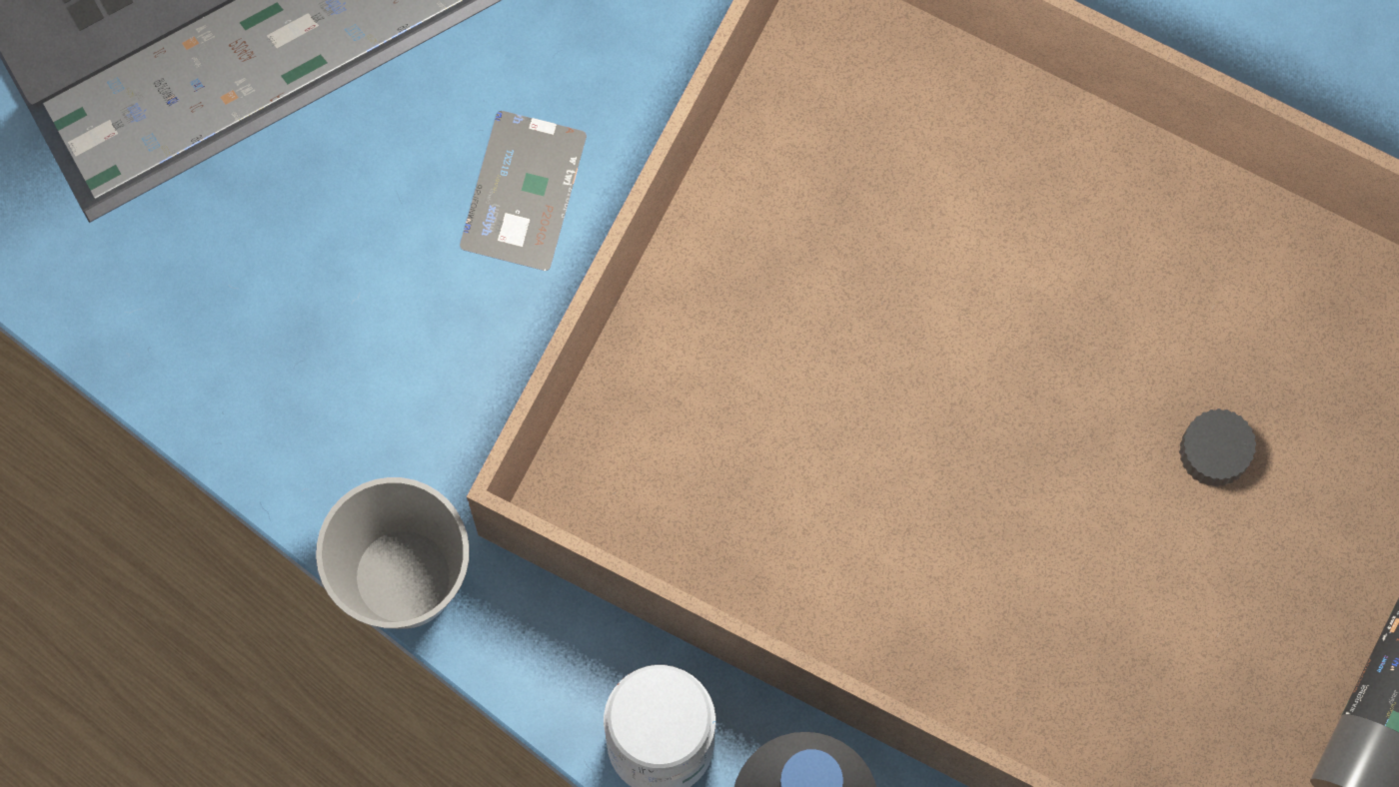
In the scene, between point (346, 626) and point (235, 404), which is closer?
point (235, 404)

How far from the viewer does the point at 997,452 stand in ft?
7.512

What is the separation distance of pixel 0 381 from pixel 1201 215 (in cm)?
127.6

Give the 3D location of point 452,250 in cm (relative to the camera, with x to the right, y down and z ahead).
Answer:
(-14.2, -8.2, 231.7)

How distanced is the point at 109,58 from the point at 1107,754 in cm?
69.7

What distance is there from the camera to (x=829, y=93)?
233.4 centimetres

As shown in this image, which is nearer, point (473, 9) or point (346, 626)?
point (473, 9)

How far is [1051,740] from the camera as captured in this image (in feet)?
7.401

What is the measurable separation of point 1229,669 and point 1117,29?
365 mm

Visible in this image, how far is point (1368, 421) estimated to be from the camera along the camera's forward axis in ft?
7.526

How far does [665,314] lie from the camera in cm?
230.6

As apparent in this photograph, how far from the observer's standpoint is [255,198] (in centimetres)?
232.3

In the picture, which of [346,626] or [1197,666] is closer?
[1197,666]

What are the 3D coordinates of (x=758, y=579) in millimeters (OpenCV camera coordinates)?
(34, 105, 2274)

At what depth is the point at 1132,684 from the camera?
7.422ft

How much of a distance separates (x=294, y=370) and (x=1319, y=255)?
59.2 centimetres

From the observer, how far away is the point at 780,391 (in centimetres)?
229.7
